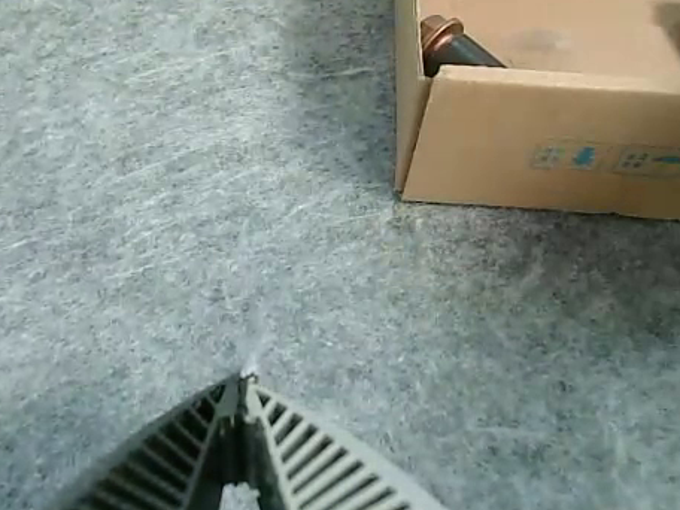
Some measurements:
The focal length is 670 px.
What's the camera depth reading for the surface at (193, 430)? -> About 0.113m
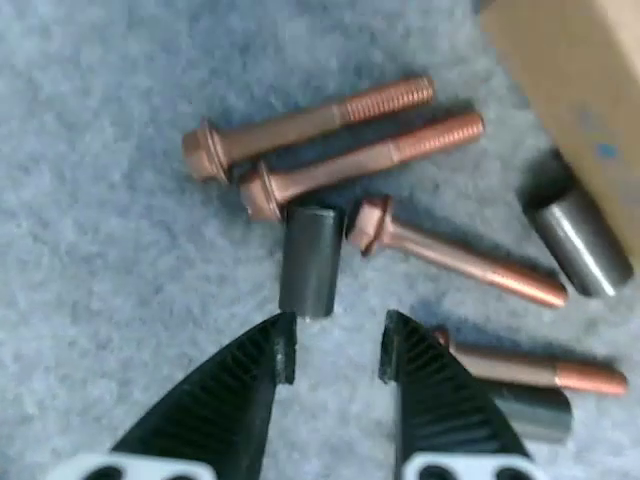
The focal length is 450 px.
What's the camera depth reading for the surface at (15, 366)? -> About 0.159m
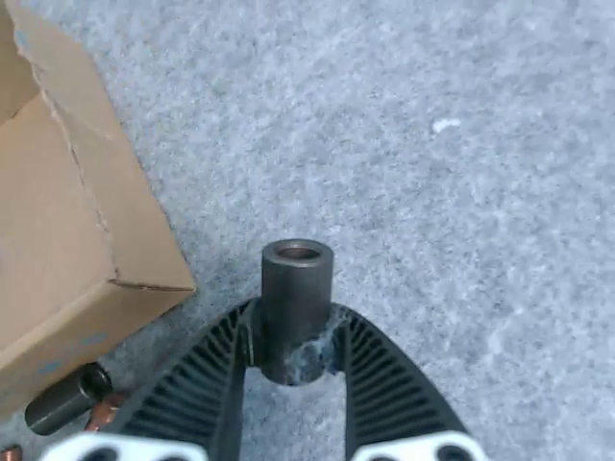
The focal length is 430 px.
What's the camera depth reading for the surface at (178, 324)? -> About 0.196m
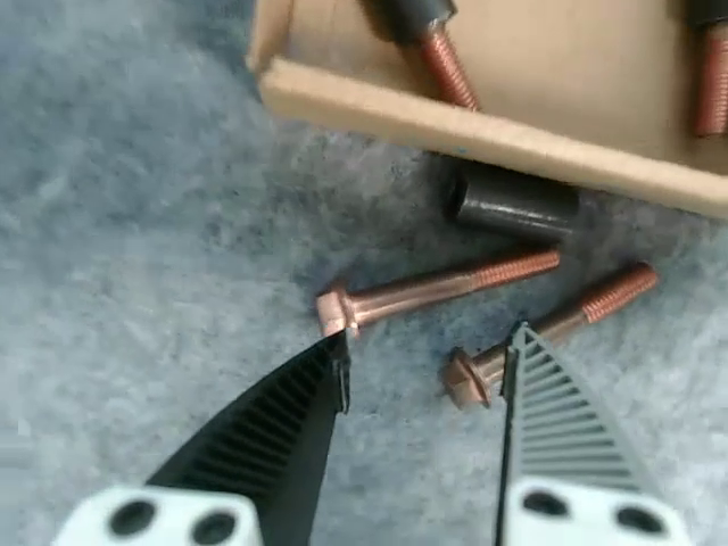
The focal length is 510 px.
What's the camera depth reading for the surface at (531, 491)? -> About 0.079m
